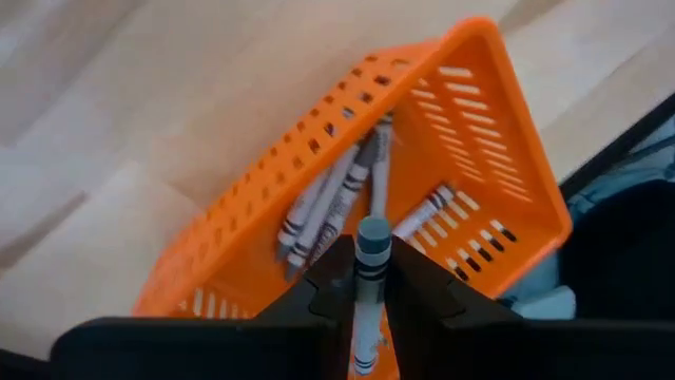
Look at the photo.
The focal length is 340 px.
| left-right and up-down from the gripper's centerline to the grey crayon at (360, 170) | Left by 0.1 centimeters, up by 1.3 centimeters |
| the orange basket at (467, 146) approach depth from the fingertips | 4.5 centimeters |
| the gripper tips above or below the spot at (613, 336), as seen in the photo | Above |
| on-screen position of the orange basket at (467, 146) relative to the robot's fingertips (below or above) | Above |
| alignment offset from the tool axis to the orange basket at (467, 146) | Right by 4.3 centimeters, up by 2.5 centimeters |
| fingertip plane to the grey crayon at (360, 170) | 4.8 centimeters |
